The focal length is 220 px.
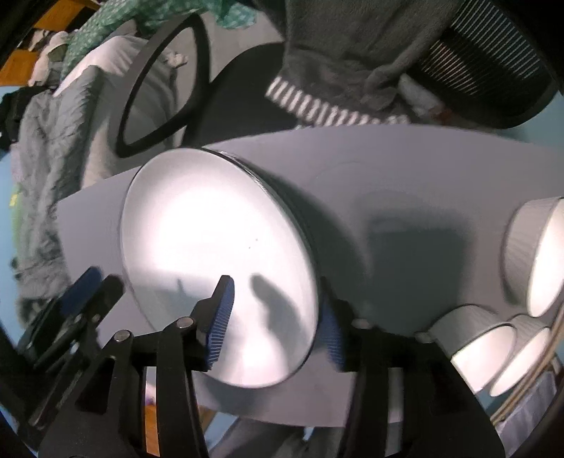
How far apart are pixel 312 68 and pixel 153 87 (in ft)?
2.685

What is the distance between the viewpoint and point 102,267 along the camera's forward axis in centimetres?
24.0

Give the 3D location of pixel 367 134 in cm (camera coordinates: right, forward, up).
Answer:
(6.7, 13.2, 6.6)

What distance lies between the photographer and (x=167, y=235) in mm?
170

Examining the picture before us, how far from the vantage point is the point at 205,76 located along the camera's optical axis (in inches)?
13.73

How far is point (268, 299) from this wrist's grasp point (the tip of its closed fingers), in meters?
0.029

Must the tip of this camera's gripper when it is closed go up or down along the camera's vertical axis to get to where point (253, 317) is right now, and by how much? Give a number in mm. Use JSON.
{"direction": "down", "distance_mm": 31}

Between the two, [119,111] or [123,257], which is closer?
[123,257]

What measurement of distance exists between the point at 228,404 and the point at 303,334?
25.6 centimetres

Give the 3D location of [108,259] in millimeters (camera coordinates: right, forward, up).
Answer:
(-222, 230, -42)

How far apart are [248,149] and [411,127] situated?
0.410 ft

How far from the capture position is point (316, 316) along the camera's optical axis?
10.9cm

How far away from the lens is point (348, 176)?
143 millimetres

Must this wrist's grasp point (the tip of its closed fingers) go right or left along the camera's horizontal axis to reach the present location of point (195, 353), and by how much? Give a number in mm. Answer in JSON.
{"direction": "left", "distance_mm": 28}

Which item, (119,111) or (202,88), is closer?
(119,111)

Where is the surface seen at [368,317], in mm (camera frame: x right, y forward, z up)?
(83, 163, -76)

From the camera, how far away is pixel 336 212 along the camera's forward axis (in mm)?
151

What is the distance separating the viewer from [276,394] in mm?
214

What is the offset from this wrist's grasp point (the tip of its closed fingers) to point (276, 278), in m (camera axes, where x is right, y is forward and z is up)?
(0.002, 0.018, 0.002)

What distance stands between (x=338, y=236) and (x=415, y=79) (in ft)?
1.007

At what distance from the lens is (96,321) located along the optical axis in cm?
9.5

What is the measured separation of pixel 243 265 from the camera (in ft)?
0.529

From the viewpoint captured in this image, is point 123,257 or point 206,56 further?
point 206,56

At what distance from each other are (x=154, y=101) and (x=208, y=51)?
0.632 metres

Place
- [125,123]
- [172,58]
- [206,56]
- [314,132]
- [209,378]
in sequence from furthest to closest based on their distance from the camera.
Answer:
[172,58], [206,56], [125,123], [209,378], [314,132]

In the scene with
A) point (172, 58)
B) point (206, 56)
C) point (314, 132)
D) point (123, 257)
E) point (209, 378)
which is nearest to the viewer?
point (314, 132)

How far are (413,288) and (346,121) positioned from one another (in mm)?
270
